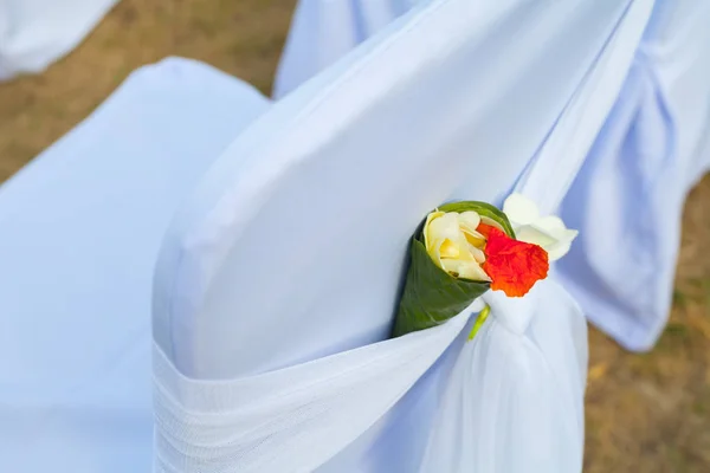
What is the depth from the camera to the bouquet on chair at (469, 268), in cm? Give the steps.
Opposite edges: (400, 292), (577, 232)
Actual size across the view ≈ 14.0 cm
Size in pixels = √((577 − 400)² + (292 − 232)²) = 187 px
Focal length ≈ 680 px
Distance = focal length × actual size / size in pixels = 680 × 14.0 / 187 = 50.9 cm
